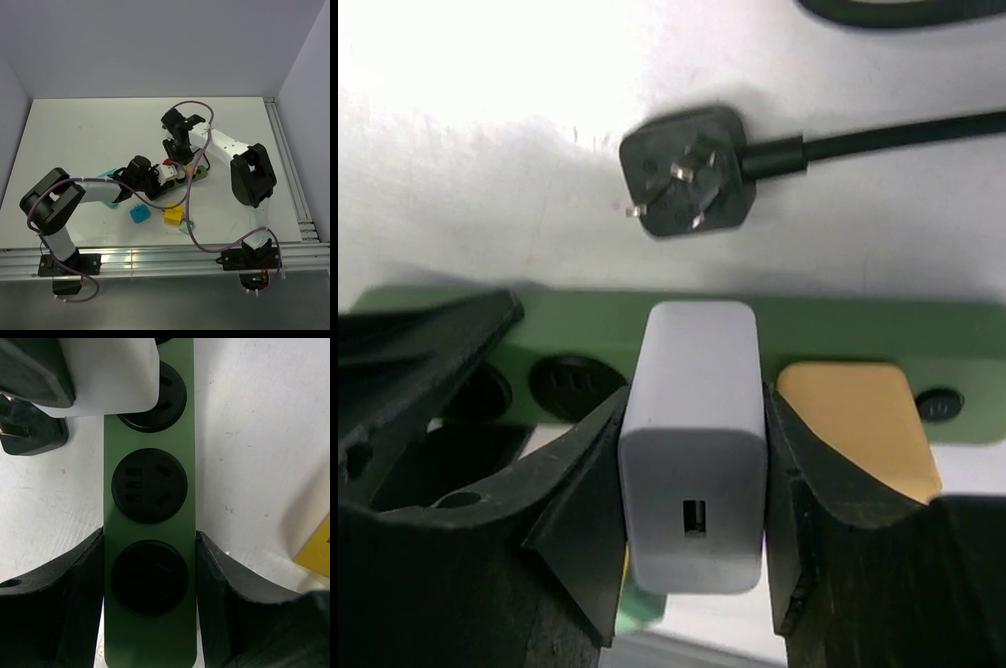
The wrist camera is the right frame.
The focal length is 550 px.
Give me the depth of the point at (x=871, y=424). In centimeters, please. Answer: about 15.6cm
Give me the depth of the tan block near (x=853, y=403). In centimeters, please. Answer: about 16.2cm
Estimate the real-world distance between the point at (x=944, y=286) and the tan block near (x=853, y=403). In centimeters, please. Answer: about 6.3cm
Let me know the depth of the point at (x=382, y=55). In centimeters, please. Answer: about 17.0cm
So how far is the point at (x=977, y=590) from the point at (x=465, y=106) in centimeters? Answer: about 18.8cm
